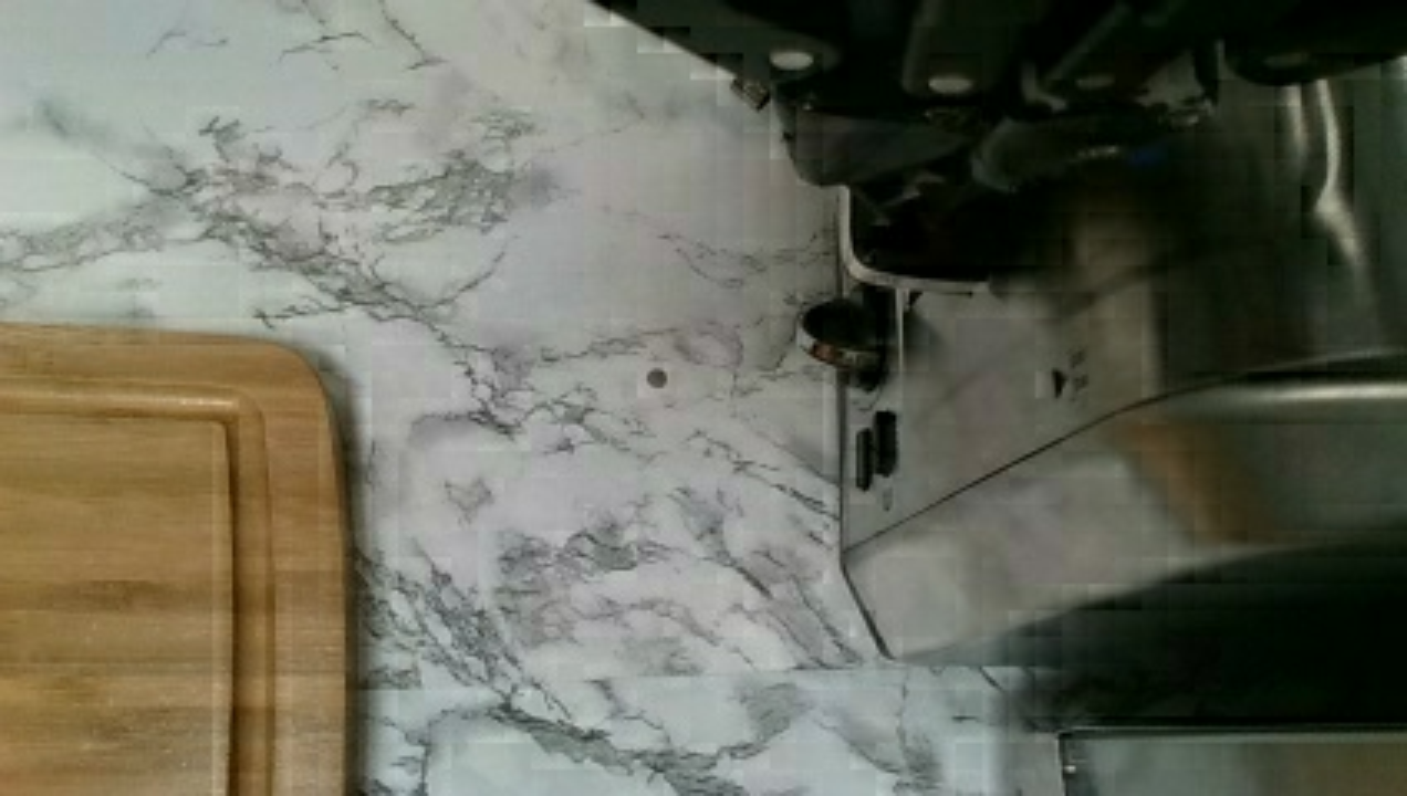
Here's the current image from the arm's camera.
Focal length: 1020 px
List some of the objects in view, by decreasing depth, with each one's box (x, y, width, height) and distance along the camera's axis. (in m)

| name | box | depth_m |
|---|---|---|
| wooden cutting board | [0, 325, 352, 471] | 0.251 |
| stainless steel appliance | [843, 63, 564, 604] | 0.151 |

